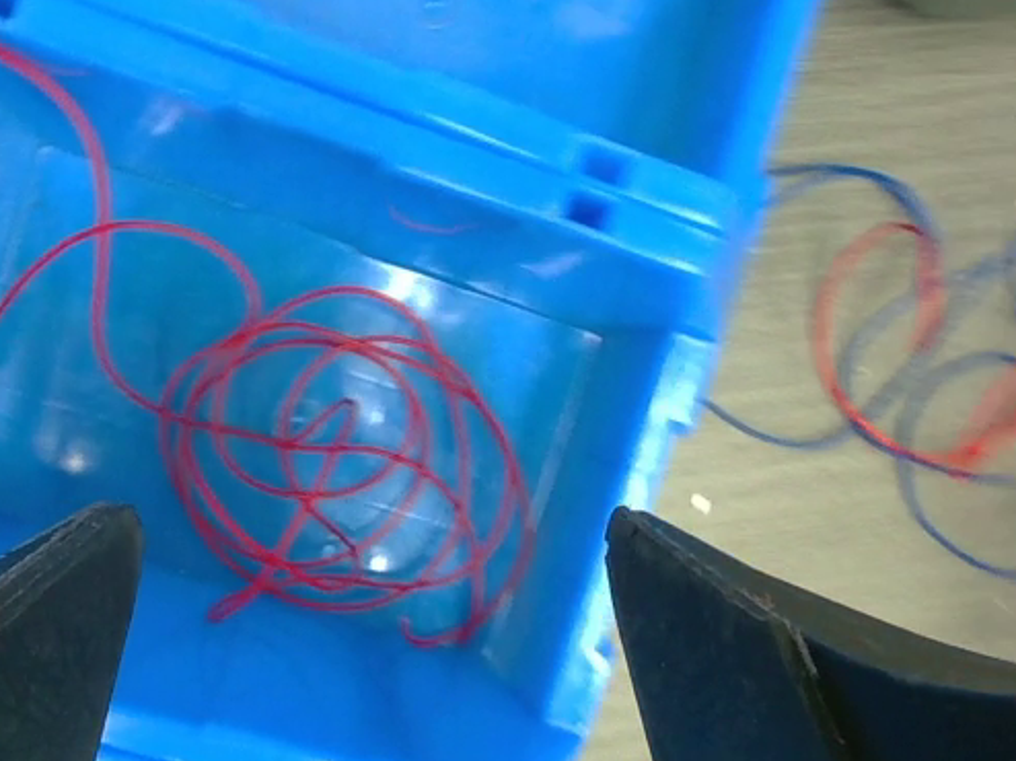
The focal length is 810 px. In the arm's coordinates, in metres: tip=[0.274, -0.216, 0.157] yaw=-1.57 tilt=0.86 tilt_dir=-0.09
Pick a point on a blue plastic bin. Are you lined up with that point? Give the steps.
Blue plastic bin: at (317, 97)
Spot straight below the gripper: (336, 470)
Error right in the image ≈ -0.010 m
Error up in the image ≈ 0.088 m
Image right, in the arm's axes = (cos(yaw), sin(yaw)) = (cos(-1.57), sin(-1.57)) = (0.001, -1.000)
Image up, in the arm's axes = (-sin(yaw), cos(yaw)) = (1.000, 0.001)
Move = error right * image right + error up * image up = -0.010 * (0.001, -1.000) + 0.088 * (1.000, 0.001) = (0.088, 0.010) m
Target = tip + move = (0.274, -0.216) + (0.088, 0.010) = (0.362, -0.206) m
Distance to move = sqrt(0.088^2 + 0.010^2) = 0.089 m
Lined up (within 0.02 m)? 0.089 >= 0.02, so no
